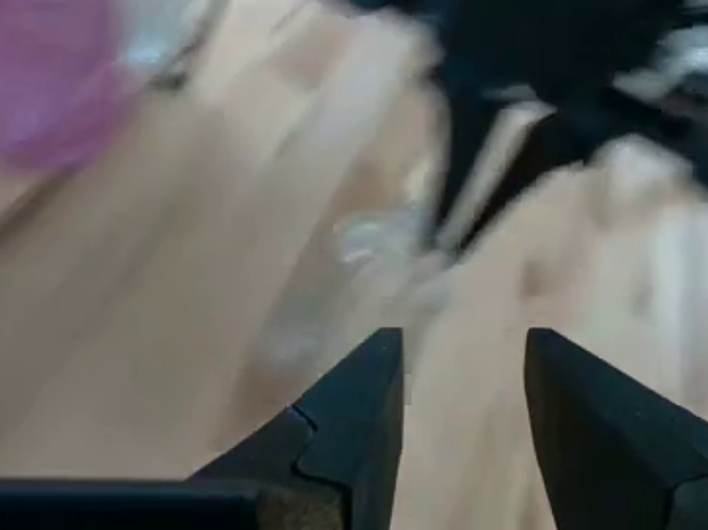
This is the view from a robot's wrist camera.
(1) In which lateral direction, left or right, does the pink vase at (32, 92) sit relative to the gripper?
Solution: left
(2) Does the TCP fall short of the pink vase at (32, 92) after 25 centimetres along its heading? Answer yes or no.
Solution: No.
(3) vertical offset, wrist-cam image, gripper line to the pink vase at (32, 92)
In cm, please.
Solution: up: 3
